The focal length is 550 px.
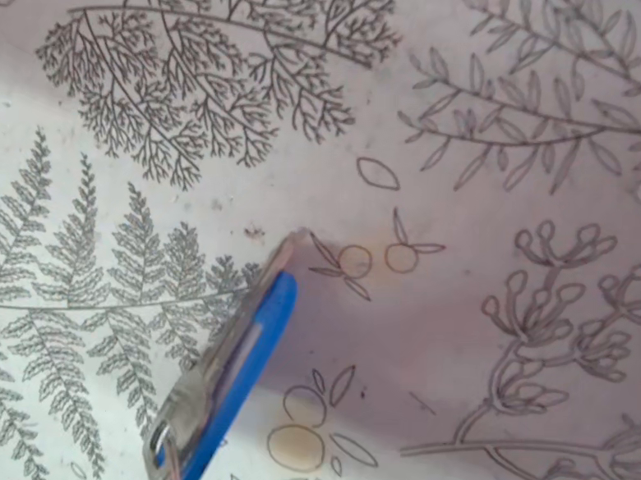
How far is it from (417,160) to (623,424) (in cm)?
6.1

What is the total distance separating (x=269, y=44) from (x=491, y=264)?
60 mm

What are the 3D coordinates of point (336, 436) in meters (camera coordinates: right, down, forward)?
(0.002, 0.040, 0.130)

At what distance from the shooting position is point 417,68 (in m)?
0.11

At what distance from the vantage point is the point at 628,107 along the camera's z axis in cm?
11.3

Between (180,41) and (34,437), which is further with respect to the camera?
(34,437)

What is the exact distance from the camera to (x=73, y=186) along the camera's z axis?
12.0 centimetres

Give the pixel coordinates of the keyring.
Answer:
(243, 370)

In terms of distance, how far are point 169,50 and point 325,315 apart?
0.06 m

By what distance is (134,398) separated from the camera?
0.429 feet

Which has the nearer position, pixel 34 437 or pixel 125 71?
pixel 125 71

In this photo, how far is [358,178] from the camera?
117 millimetres

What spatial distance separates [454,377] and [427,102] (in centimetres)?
5.3

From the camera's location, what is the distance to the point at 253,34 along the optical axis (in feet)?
0.36

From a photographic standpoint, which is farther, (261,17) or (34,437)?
(34,437)

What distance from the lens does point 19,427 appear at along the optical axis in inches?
5.31

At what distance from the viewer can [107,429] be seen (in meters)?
0.13

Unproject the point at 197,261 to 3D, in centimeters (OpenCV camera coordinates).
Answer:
(-2.8, 0.4, 12.2)
